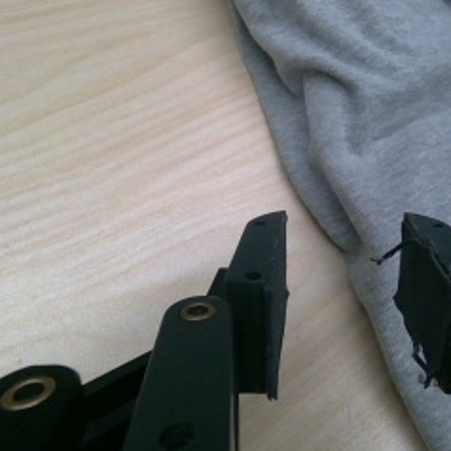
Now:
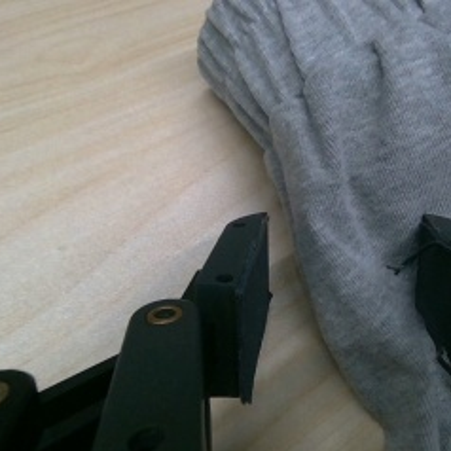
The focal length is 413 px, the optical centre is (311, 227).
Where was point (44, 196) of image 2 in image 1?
[112, 39]
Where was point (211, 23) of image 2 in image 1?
out of view
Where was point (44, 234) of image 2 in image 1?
[112, 56]
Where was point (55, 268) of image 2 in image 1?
[119, 72]
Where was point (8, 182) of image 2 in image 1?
[91, 31]
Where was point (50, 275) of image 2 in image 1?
[116, 75]
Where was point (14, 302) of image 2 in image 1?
[96, 85]
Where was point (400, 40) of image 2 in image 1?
out of view
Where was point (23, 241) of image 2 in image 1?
[100, 59]
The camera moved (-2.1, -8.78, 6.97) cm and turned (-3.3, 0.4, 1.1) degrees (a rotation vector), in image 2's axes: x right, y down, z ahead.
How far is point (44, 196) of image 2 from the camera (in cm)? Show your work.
Match in image 1: (112, 39)
Lens distortion: small
With the camera's turn undone = (112, 39) rotated by (3.3, -0.4, -1.1) degrees = (99, 13)
Parallax in y = 13 - 196 = -183 px
Pixels from centre = 13 - 227 = -214 px
Depth = (focal length * move down - pixels from centre * move ahead) / parallax = (413 * (-8.78) - (-214) * 6.97) / (-183) = (-3626.14 - (-1491.58)) / (-183) = -2134.56 / (-183) = 11.7 cm
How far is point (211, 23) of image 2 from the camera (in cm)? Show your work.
Match in image 1: out of view, so can't triangulate
Estimated depth ≈ 10.5 cm
